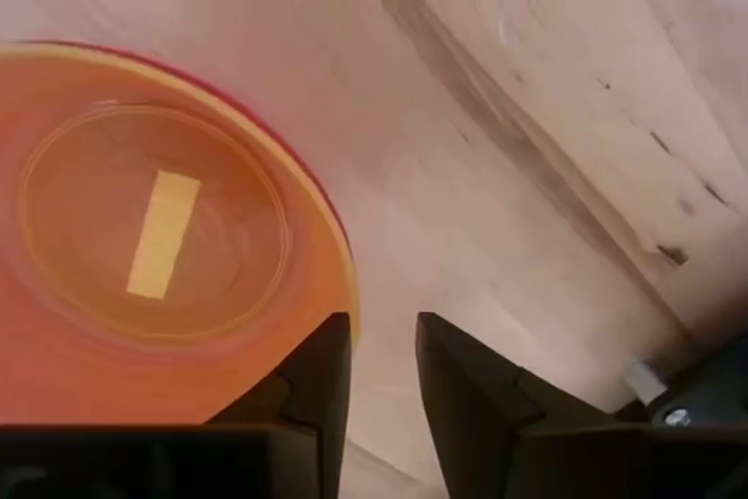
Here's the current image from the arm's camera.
How far forward along the approach axis does the pale rectangular strip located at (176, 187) sit relative to the gripper's fingertips, in inches?
Answer:
roughly 1.8 inches
Should the TCP slide left or right to align with the pale rectangular strip?
Answer:
left
How far is the orange bowl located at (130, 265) from the end of the gripper fingers, in inches?
Answer:
roughly 3.8 inches
On the wrist camera, does the arm need to shift up or down to be pointed dead at the pale rectangular strip?
Answer:
up
